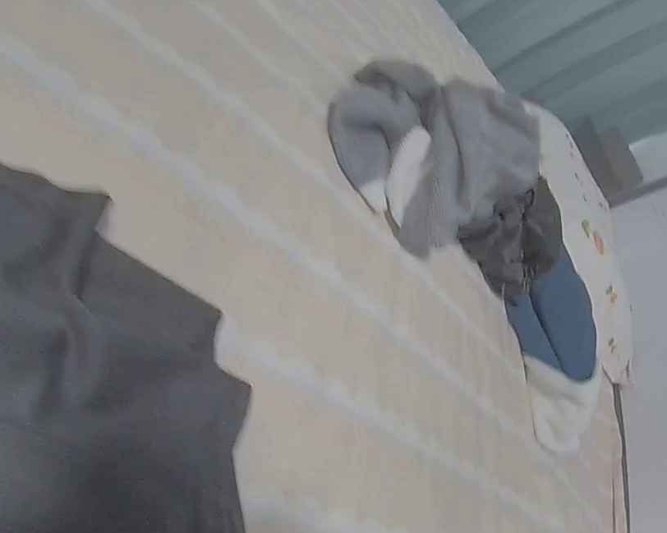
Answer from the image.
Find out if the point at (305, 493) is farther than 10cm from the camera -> Yes
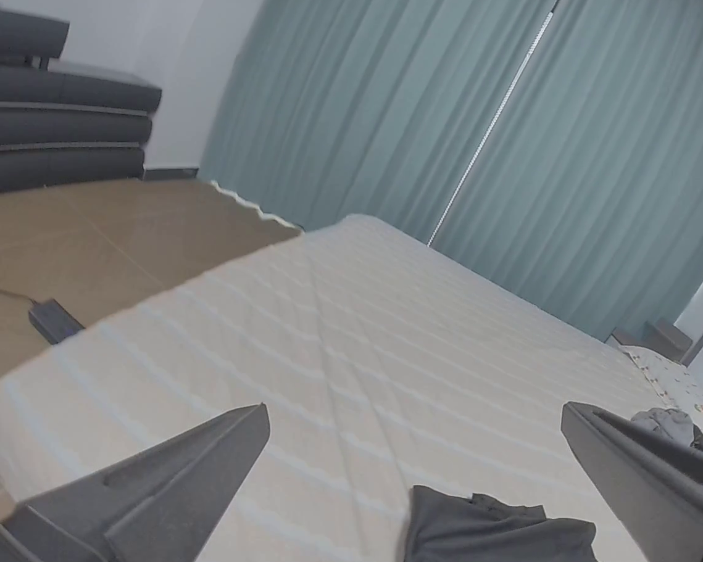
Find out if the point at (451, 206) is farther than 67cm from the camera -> Yes
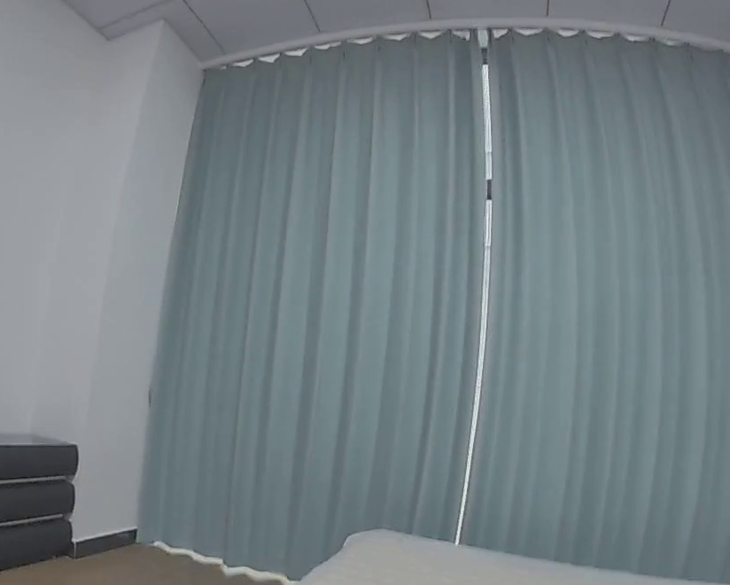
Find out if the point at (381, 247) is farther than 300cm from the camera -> No
